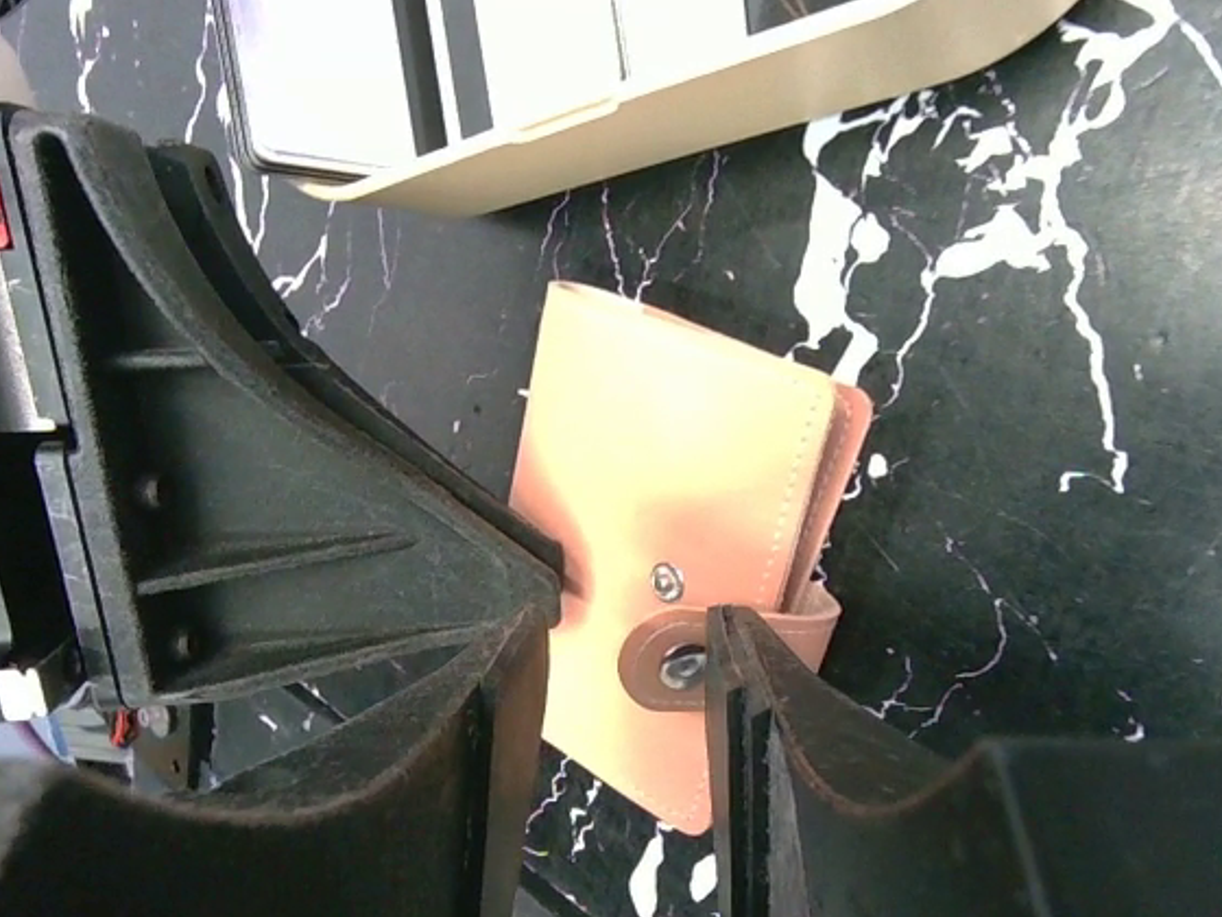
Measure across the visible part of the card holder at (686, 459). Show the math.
Actual size ≈ 10.5 cm
Edge pixels: (632, 798), (714, 333)
Size in the image = √((714 - 632)² + (798 - 333)²) = 472 px
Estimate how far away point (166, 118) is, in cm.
29.7
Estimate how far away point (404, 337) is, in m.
0.242
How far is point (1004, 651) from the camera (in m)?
0.160
